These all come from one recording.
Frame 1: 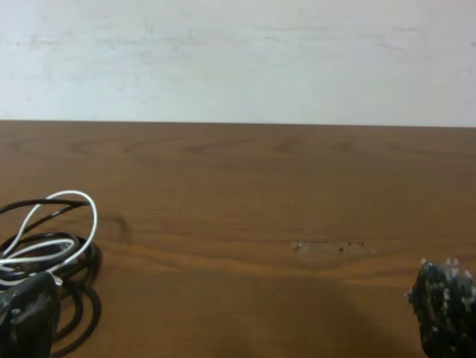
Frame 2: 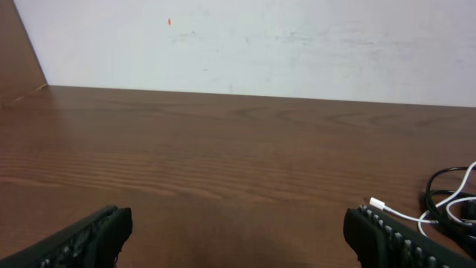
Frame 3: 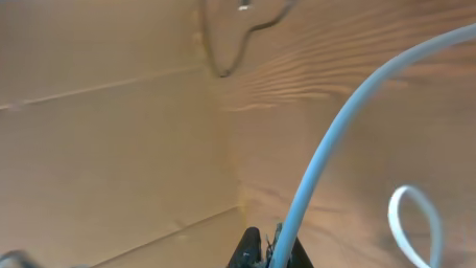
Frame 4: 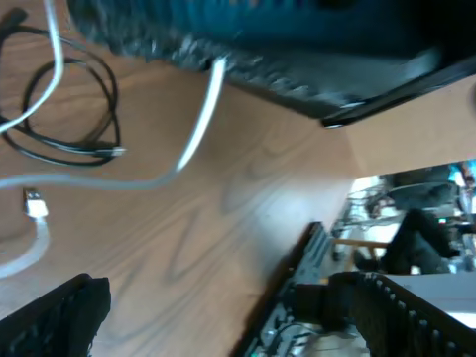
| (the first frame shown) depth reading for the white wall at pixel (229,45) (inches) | 22.0 |
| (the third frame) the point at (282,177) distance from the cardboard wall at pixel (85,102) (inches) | 18.4 |
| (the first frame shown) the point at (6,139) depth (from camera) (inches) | 23.2 |
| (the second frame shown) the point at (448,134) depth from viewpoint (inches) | 19.0 |
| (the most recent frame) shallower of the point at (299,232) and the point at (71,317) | point at (71,317) |
